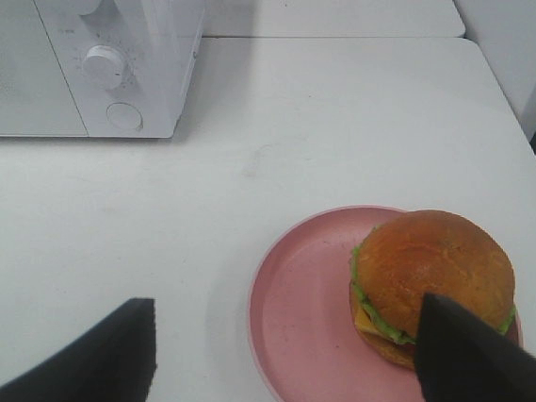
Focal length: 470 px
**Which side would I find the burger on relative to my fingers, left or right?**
Right.

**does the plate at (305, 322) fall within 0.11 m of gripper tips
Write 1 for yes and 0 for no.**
0

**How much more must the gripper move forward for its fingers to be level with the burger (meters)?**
0.160 m.

